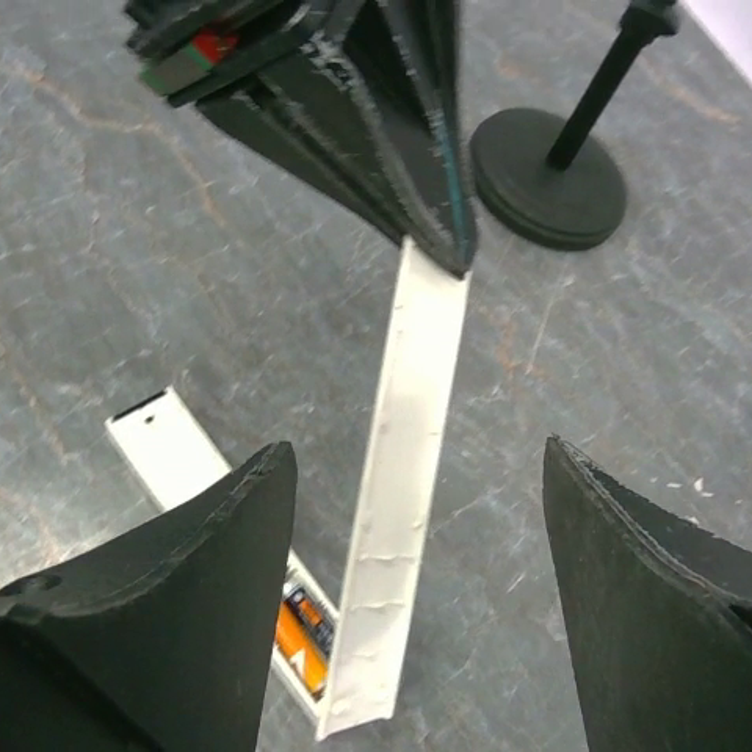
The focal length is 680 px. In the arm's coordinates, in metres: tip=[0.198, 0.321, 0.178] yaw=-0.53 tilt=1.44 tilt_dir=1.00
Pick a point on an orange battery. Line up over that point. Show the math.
Orange battery: at (296, 646)
Spot straight below the gripper: (370, 515)
Gap right in the picture ≈ -0.001 m
Gap up in the picture ≈ -0.017 m
Picture right, in the arm's axes = (cos(yaw), sin(yaw)) = (cos(-0.53), sin(-0.53)) = (0.863, -0.506)
Picture up, in the arm's axes = (-sin(yaw), cos(yaw)) = (0.506, 0.863)
Move = gap right × picture right + gap up × picture up = -0.001 × (0.863, -0.506) + (-0.017) × (0.506, 0.863) = (-0.009, -0.014) m
Target = tip + move = (0.198, 0.321) + (-0.009, -0.014) = (0.189, 0.307) m
Length of the move = √((-0.009)² + (-0.014)²) = 0.017 m
Lined up before moving (within 0.02 m)? 0.017 < 0.02, so yes
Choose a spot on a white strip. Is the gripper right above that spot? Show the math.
White strip: at (384, 563)
Spot straight below the gripper: (370, 515)
Gap right in the picture ≈ 0.007 m
Gap up in the picture ≈ -0.010 m
Picture right, in the arm's axes = (cos(yaw), sin(yaw)) = (cos(-0.53), sin(-0.53)) = (0.863, -0.506)
Picture up, in the arm's axes = (-sin(yaw), cos(yaw)) = (0.506, 0.863)
Move = gap right × picture right + gap up × picture up = 0.007 × (0.863, -0.506) + (-0.010) × (0.506, 0.863) = (0.001, -0.012) m
Target = tip + move = (0.198, 0.321) + (0.001, -0.012) = (0.199, 0.309) m
Length of the move = √(0.001² + (-0.012)²) = 0.012 m
Lined up (within 0.02 m)? 0.012 < 0.02, so yes
